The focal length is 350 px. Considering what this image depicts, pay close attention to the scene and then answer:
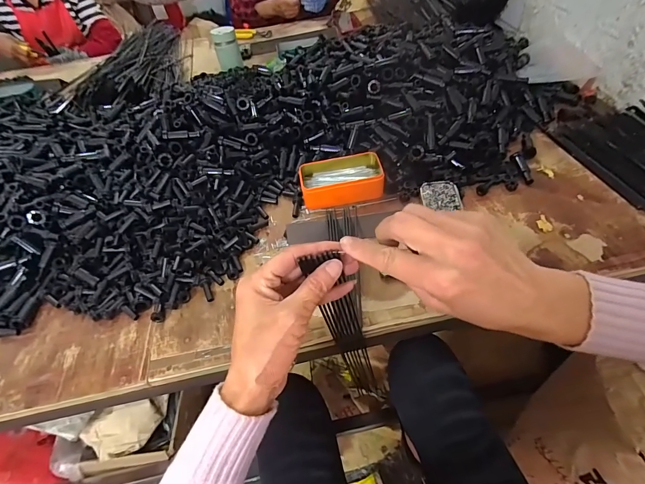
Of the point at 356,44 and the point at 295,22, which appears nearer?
the point at 356,44

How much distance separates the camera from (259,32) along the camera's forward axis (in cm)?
111.9

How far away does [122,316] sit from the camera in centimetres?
51.7

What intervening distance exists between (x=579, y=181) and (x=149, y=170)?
2.360ft

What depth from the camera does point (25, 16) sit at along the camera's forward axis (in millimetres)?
1212

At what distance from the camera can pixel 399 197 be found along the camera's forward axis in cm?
60.9

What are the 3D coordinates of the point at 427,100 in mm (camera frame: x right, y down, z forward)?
(199, -268, 664)

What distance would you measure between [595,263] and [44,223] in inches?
33.34

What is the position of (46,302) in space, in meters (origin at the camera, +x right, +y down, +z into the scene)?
(-0.426, 0.093, 0.542)

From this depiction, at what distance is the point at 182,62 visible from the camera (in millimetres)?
1024

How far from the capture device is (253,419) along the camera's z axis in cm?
25.6

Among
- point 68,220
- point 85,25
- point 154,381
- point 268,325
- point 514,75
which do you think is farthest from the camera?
point 85,25

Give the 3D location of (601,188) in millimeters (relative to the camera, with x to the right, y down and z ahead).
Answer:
(451, -87, 567)

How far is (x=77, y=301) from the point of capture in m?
0.527

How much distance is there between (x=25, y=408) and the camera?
44.4 centimetres

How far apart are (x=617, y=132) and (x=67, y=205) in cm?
95.3

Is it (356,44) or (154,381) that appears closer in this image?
(154,381)

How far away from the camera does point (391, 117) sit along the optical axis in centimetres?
66.8

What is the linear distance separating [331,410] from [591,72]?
41.75 inches

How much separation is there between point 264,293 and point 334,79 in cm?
56.2

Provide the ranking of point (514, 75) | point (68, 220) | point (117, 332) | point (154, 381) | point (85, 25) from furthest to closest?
point (85, 25)
point (514, 75)
point (68, 220)
point (117, 332)
point (154, 381)

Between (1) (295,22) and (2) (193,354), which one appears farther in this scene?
(1) (295,22)

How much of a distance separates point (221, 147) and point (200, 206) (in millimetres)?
142
